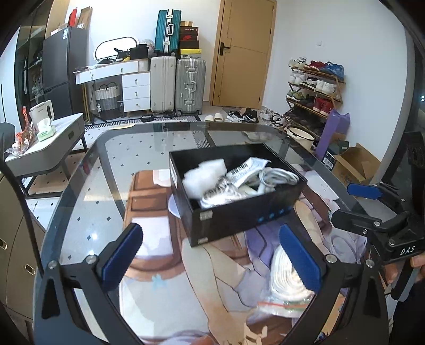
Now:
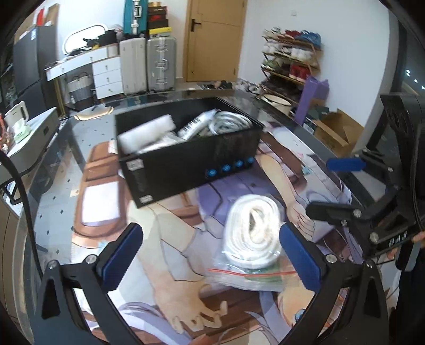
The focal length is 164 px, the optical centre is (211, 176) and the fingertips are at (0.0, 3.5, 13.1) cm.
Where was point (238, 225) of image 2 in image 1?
[282, 268]
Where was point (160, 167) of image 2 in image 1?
[223, 216]
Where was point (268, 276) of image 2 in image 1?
[301, 307]
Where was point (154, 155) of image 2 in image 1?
[223, 208]
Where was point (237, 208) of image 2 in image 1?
[280, 254]
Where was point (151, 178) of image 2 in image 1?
[213, 225]
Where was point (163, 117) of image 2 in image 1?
[217, 161]
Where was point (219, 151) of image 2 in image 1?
[271, 204]
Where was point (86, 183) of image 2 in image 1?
[131, 213]
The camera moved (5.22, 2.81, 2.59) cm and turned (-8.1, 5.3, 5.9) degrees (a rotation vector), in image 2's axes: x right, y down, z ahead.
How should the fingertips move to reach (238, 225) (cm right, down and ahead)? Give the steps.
Match in image 1: (282, 268)
Lens distortion: too large to triangulate
Depth by eye ~ 14.7 cm
Right of the camera ~ 2.5 cm
Down from the camera ~ 4.6 cm
From the fingertips = (right, down, depth) - fingertips = (2.5, 4.6, 14.7) - (0.0, 3.5, 13.1) = (2.5, 1.1, 1.6) cm
Between the fingers? maybe
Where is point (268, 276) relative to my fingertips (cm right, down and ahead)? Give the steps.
Match in image 1: (301, 307)
Lens distortion: too large to triangulate
Depth by eye ~ 12.5 cm
Right of the camera ~ 5.2 cm
Down from the camera ~ 9.3 cm
From the fingertips = (right, down, depth) - fingertips = (5.2, 9.3, 12.5) - (0.0, 3.5, 13.1) = (5.2, 5.8, -0.6) cm
Between the fingers? no
